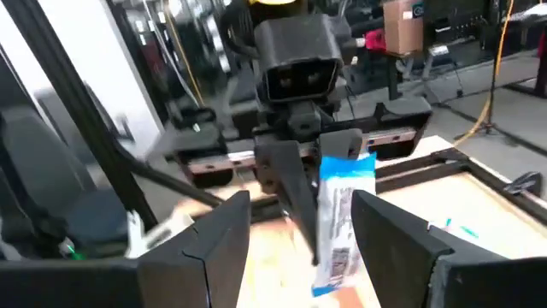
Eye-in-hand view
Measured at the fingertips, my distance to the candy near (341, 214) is 5 cm.
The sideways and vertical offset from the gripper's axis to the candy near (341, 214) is 2 cm right and 3 cm down.
